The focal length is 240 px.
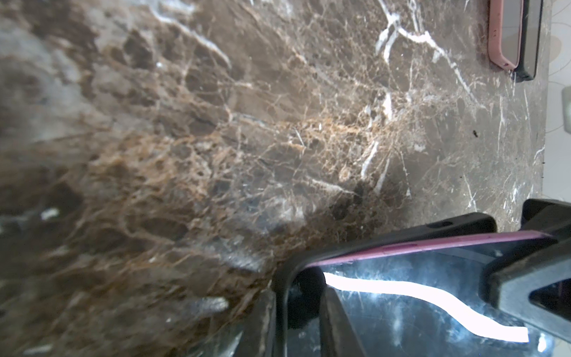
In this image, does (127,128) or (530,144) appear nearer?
(127,128)

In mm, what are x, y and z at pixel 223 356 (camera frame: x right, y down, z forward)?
(-23, 63, 94)

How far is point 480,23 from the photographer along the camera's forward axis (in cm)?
21.7

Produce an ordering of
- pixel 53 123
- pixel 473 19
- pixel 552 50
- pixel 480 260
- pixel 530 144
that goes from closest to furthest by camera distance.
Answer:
pixel 53 123, pixel 480 260, pixel 473 19, pixel 530 144, pixel 552 50

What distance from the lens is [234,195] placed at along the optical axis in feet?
0.30

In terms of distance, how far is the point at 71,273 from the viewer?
0.220 ft

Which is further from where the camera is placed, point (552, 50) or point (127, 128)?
point (552, 50)

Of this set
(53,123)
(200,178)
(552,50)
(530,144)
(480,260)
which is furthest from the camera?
(552,50)

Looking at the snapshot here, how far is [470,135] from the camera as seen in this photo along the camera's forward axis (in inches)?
8.60

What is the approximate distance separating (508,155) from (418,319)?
0.30 m

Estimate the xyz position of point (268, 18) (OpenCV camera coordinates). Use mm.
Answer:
(-7, -60, 93)

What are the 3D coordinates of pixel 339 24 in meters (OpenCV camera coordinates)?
(0.027, -0.072, 0.114)

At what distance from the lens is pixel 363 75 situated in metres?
0.13

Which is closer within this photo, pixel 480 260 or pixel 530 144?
pixel 480 260

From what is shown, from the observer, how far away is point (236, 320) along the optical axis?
3.76 inches

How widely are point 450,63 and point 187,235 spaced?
0.23 metres

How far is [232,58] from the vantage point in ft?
0.28

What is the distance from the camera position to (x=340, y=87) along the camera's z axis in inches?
4.64

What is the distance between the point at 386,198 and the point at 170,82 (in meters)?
0.13

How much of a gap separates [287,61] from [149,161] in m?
0.06

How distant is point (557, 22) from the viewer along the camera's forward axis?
1.460 ft

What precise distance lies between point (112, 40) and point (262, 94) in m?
0.05

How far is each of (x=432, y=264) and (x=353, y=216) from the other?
0.139 ft
